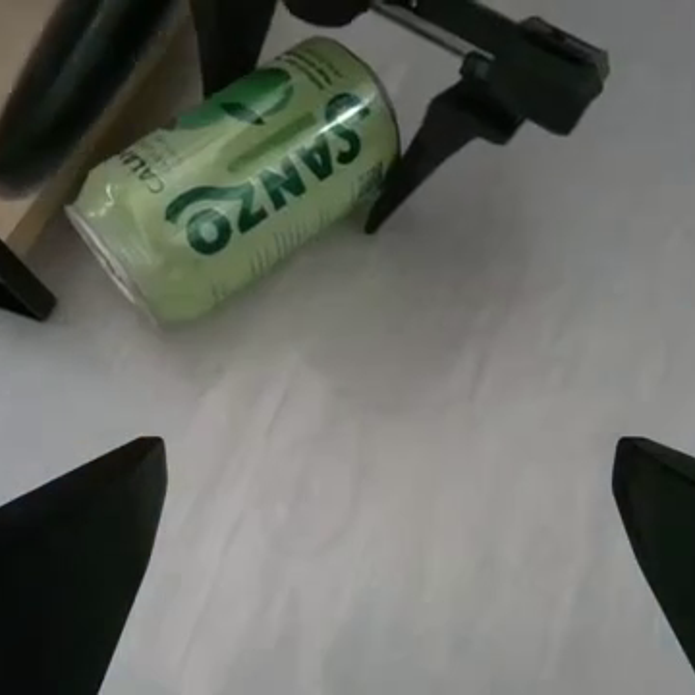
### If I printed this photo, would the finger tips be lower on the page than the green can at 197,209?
Yes.

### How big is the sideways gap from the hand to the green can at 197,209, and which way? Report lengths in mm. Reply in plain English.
The horizontal offset in the image from the tool tip to the green can at 197,209 is 55 mm left.

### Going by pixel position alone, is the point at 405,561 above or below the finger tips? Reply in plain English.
In the picture, the point at 405,561 is below the finger tips.

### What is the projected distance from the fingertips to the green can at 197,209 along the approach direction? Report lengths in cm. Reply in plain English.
Only counting the approach direction, the green can at 197,209 is forward of the fingertip plane by 12.2 cm.

